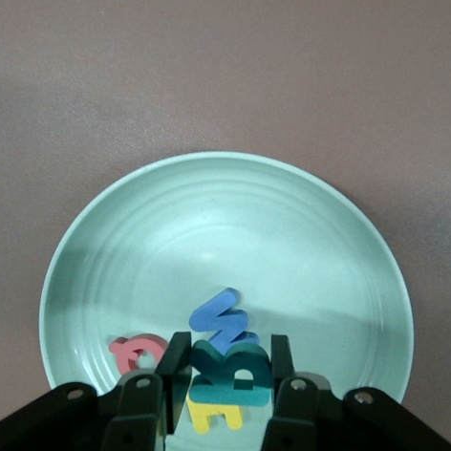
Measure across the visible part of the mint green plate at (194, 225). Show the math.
Real span ≈ 18.3 cm
Opposite edges: (48, 269), (402, 278)
Apparent span = √((402 − 48)² + (278 − 269)²) = 354 px
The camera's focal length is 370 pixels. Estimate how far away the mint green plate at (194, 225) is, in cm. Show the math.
Distance from the camera = focal length × real span / apparent span = 370 × 18.3 / 354 = 19.1 cm
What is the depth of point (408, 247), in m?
0.210
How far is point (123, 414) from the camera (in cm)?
9.6
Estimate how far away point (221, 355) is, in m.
0.151
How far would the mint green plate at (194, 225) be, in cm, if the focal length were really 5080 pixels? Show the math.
Distance from the camera = focal length × real span / apparent span = 5080 × 18.3 / 354 = 262.6 cm
